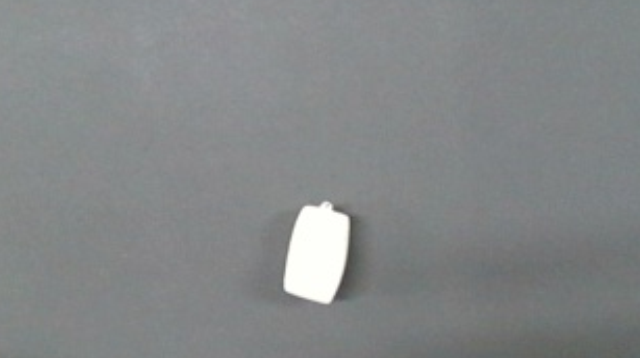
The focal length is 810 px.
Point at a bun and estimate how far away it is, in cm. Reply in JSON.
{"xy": [320, 254], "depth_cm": 55.9}
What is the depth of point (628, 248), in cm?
56.3
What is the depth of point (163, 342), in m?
0.58
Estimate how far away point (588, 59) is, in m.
0.54
